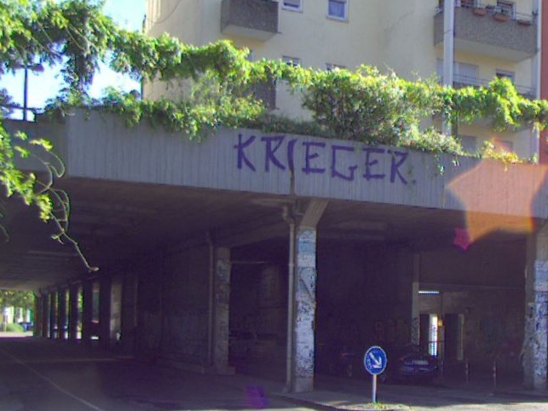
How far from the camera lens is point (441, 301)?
128 feet

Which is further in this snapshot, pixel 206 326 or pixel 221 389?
pixel 206 326

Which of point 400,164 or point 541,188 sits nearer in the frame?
point 400,164

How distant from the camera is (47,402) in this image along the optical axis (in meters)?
18.4

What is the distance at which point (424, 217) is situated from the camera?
26.7m

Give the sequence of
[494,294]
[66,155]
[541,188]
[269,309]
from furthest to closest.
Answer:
[269,309] → [494,294] → [541,188] → [66,155]

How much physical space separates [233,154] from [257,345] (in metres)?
21.5

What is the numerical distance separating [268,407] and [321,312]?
20994mm

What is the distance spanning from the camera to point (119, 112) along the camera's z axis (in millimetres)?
19560

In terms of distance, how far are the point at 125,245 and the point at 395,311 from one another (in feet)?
43.9

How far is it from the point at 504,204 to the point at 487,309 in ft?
43.3

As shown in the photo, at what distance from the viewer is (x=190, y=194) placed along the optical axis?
22889mm

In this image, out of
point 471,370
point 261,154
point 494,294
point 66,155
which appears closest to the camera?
point 66,155

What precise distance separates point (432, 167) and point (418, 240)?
913 centimetres

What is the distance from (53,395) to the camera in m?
20.4

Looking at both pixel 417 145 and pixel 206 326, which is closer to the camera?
pixel 417 145

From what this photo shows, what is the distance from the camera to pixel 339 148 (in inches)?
850

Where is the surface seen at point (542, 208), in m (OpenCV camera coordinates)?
(7.76, 0.04, 23.75)

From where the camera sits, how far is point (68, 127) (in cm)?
1931

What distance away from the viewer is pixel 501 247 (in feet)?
109

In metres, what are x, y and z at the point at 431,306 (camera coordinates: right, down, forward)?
(7.64, 4.66, 39.93)

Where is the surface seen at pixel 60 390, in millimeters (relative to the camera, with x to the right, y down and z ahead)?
(-5483, 4612, 21964)

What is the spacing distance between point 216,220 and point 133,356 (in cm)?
1192
